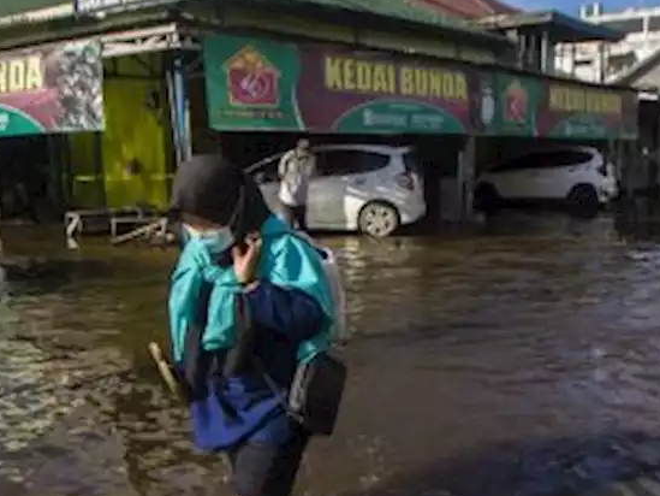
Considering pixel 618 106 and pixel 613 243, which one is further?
pixel 618 106

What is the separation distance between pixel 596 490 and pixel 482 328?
3.97m

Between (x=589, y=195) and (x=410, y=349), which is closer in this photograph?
(x=410, y=349)

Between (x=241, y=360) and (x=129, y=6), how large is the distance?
14.1 meters

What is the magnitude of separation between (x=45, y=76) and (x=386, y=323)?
764 centimetres

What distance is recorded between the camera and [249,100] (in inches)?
501

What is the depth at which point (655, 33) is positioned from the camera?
57217 mm

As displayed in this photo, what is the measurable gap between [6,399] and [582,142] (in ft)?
70.3

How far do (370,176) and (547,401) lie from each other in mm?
10980

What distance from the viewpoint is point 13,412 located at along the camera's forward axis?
5.91 meters

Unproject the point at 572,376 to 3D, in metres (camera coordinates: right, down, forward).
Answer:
(1.88, 0.99, 6.13)

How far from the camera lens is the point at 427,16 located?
69.9 ft

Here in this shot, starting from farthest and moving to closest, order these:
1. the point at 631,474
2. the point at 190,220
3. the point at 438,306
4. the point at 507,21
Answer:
the point at 507,21 > the point at 438,306 > the point at 631,474 > the point at 190,220

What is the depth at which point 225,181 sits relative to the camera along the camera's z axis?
2.89 m

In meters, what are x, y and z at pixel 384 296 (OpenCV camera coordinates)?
(0.67, 0.59, 9.89)

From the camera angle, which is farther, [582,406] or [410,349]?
[410,349]

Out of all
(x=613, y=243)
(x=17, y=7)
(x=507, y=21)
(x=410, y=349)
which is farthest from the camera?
(x=507, y=21)

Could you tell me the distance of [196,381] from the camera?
310 centimetres

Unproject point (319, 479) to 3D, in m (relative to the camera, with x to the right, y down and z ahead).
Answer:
(-0.05, 1.22, 4.34)

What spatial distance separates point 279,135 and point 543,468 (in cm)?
1507

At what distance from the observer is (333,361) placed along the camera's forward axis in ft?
9.85

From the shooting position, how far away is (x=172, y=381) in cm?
329

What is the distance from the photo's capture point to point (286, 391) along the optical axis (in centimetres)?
306
